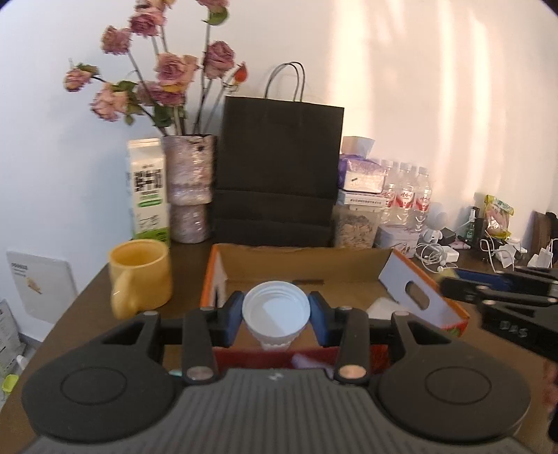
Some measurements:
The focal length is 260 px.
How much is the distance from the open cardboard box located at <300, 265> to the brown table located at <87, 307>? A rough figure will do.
368 millimeters
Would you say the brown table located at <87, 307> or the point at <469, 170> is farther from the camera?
The point at <469, 170>
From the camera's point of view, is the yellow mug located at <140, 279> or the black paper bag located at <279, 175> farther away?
The black paper bag
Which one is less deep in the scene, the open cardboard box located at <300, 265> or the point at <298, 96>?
The open cardboard box located at <300, 265>
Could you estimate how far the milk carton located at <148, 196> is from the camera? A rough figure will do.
475 millimeters
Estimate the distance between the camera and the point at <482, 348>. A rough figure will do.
292 millimeters
